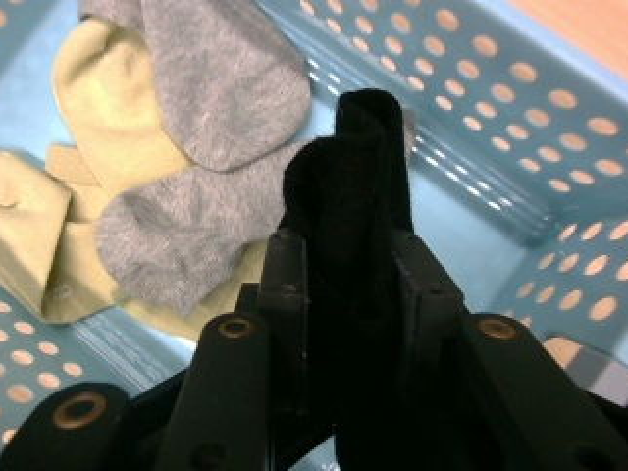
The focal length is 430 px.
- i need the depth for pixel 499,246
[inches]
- 7.9 inches
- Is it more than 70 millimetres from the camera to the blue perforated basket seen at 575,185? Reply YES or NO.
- YES
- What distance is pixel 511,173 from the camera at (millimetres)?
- 193 millimetres
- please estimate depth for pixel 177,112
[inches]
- 7.7 inches
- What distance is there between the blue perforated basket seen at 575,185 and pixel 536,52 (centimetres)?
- 6.7 centimetres
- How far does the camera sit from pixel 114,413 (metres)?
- 0.056 metres
